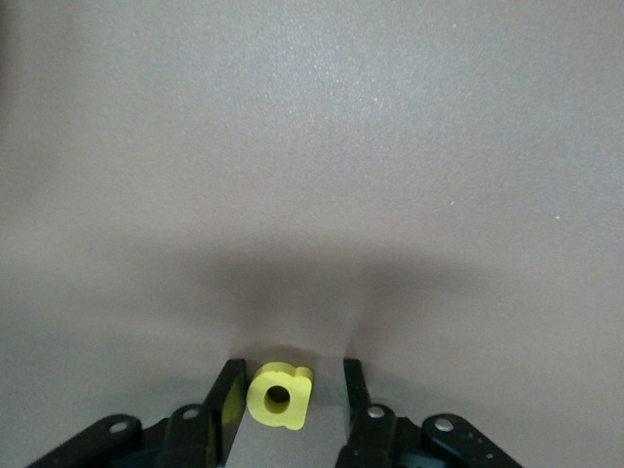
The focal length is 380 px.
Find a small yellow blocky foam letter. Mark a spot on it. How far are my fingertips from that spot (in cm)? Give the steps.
Where the fingertips would meet: pixel (291, 381), depth ~ 16.4 cm
Small yellow blocky foam letter: pixel (280, 389), depth ~ 15.6 cm
Ahead = object depth - fingertip depth = 15.6 - 16.4 = -0.8 cm
Right of the fingertips ~ -0.4 cm
Down from the fingertips ~ 0.0 cm
Straight-line distance = sqrt(ahead**2 + right**2 + down**2) = sqrt((-0.8)**2 + (-0.4)**2 + 0.0**2) = 0.9 cm
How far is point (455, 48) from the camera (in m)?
0.135
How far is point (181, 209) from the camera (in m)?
0.146
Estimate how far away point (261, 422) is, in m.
0.151
